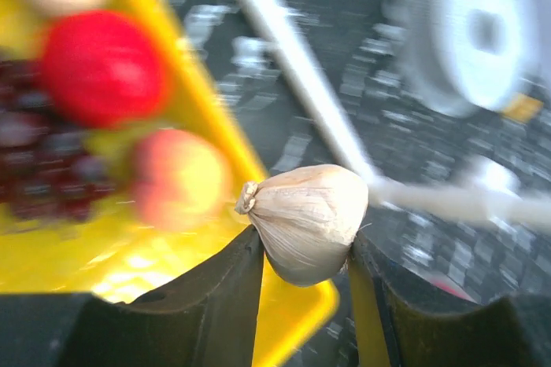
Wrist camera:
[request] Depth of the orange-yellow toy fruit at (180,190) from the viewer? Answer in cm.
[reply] Estimated at 24.0 centimetres.
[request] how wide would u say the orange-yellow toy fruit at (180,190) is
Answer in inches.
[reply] That'd be about 2.7 inches.
